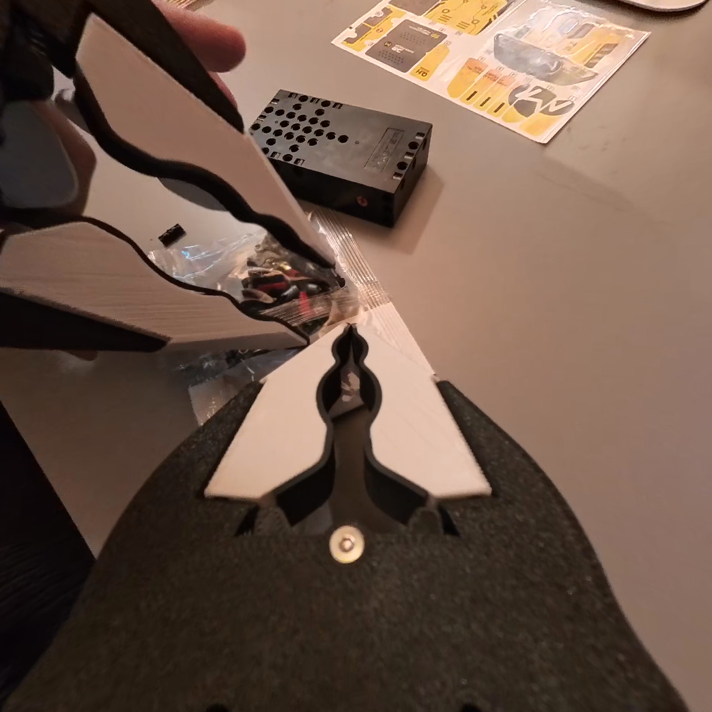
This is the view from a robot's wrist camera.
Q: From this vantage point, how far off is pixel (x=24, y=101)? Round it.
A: I'd say 8 cm.
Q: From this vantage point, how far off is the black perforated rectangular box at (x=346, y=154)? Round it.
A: I'd say 17 cm.
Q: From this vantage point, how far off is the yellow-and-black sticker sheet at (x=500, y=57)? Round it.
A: I'd say 22 cm.
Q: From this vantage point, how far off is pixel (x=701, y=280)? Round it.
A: I'd say 15 cm.
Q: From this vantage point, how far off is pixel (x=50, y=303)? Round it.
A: I'd say 8 cm.
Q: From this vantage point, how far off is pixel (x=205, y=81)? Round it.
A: I'd say 9 cm.
